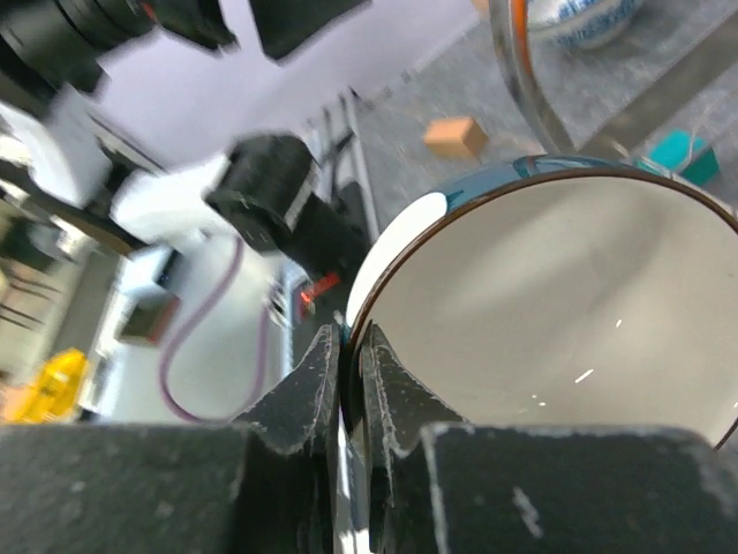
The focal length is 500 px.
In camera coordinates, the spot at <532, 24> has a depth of 43.4 cm.
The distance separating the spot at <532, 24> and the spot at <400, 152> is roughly 17.0 cm.
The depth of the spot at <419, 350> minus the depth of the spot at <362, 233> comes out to -32.7 cm.
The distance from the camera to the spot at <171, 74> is 64.8 cm.
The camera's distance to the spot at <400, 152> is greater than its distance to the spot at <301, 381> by 43.5 cm.
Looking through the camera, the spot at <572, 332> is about 16.4 cm away.
